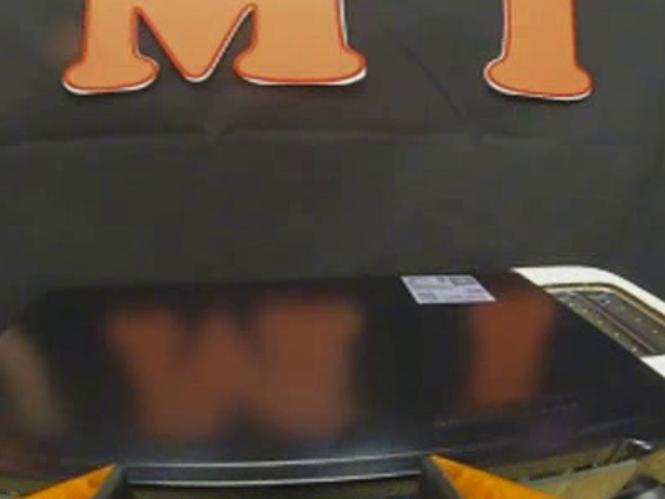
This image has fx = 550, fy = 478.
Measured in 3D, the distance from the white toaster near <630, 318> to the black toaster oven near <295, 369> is 296 millimeters.
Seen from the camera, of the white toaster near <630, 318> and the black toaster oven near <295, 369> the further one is the white toaster.
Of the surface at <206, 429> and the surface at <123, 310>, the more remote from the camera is the surface at <123, 310>.
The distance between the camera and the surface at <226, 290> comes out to 336 millimeters.
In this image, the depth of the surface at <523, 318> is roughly 299 millimeters.
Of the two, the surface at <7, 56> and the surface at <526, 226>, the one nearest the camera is the surface at <7, 56>.
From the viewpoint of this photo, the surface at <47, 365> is 230 millimeters away.
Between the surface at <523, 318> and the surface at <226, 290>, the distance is 180 millimeters.
